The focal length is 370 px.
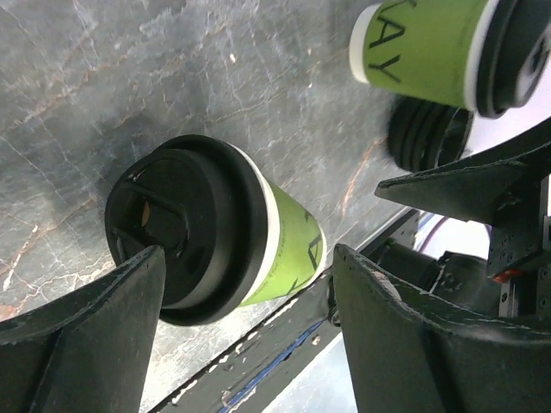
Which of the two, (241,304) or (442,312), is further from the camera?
(241,304)

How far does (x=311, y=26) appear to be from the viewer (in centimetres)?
26.3

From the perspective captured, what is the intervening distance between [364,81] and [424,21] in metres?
0.07

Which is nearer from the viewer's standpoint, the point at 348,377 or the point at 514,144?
the point at 514,144

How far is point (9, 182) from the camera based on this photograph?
0.15 metres

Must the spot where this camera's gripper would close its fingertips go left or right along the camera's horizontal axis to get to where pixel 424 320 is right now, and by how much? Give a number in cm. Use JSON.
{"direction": "right", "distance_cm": 4.2}

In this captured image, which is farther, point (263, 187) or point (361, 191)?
point (361, 191)

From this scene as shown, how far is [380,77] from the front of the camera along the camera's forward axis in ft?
0.98

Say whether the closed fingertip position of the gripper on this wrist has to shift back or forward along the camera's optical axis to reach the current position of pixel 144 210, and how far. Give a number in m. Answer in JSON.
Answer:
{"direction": "forward", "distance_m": 0.018}

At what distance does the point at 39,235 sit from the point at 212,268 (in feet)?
0.30

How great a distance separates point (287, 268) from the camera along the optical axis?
0.19 metres

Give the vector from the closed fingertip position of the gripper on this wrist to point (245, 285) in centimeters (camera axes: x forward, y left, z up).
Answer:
(0.6, 0.1, -1.4)

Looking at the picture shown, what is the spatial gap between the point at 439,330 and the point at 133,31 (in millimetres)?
177

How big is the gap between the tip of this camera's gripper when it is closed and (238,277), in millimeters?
11

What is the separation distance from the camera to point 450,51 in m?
0.25

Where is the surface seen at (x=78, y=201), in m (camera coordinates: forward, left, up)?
(0.179, 0.098, 0.002)

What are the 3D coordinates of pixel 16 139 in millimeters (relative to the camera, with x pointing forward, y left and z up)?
(151, 110, 28)

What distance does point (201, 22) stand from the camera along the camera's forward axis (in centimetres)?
19.9

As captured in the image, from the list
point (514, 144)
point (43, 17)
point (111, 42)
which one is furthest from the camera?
point (514, 144)

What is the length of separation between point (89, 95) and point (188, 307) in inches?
4.22

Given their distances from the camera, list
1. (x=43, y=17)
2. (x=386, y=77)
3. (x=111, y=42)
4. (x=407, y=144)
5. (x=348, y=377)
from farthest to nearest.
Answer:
(x=348, y=377) > (x=407, y=144) > (x=386, y=77) > (x=111, y=42) > (x=43, y=17)

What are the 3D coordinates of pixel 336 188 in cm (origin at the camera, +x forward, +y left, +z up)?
(35.8, -5.7, 1.7)

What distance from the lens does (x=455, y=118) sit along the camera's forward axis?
390 mm

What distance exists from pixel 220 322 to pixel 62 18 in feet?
0.75

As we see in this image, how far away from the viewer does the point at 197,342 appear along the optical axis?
28.0cm

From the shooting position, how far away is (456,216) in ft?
0.84

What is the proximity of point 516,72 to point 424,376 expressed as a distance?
0.23m
